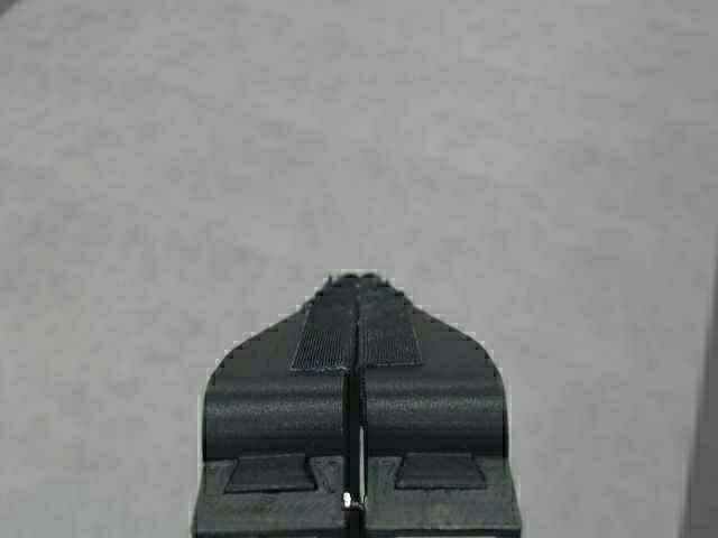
the spot at [244, 129] depth estimate: 0.60 m
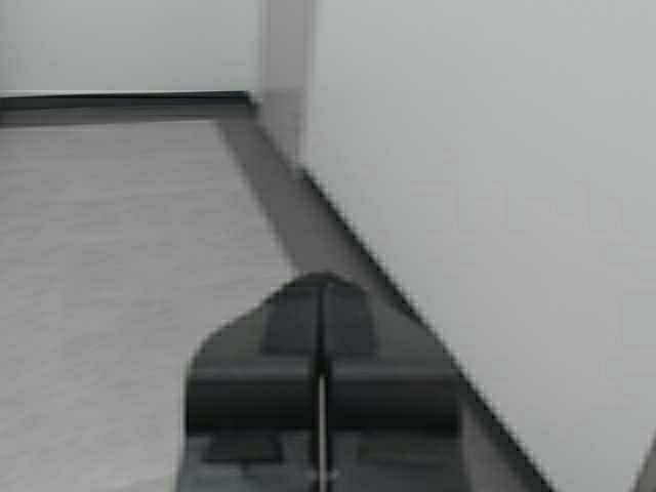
the spot at [133, 161] depth estimate: 2.49 m
